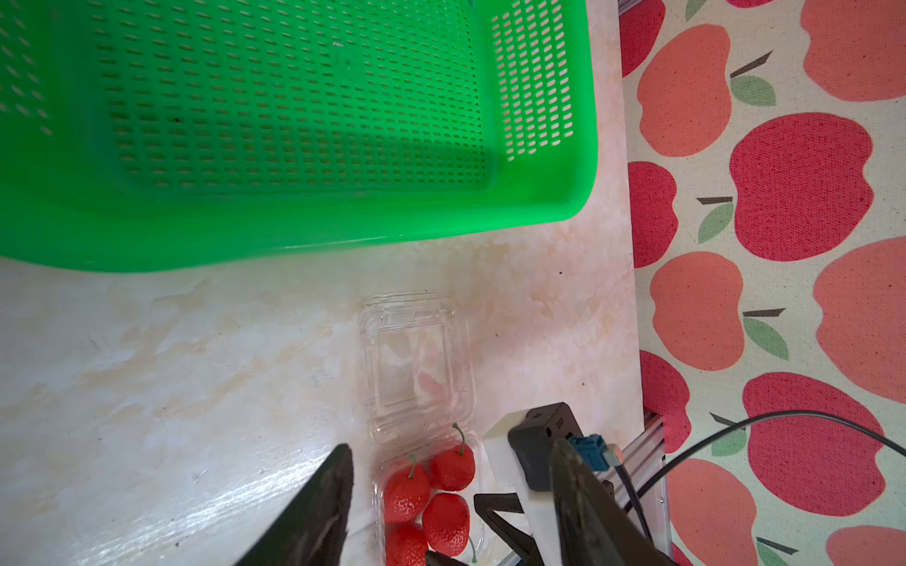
Input: How far ahead of the fingertips is the green basket at 293,230, measured along the gripper's pointing direction?
[A] 6.5 cm
[B] 3.2 cm
Output: [A] 6.5 cm
Input: wrist cam says up or down from the gripper's centerline for the green basket at 293,230?
[A] down
[B] up
Output: [B] up
Input: Determine whether the green basket at 293,230 is positioned to the right of the gripper in the frame.
[A] Yes
[B] No
Output: [B] No
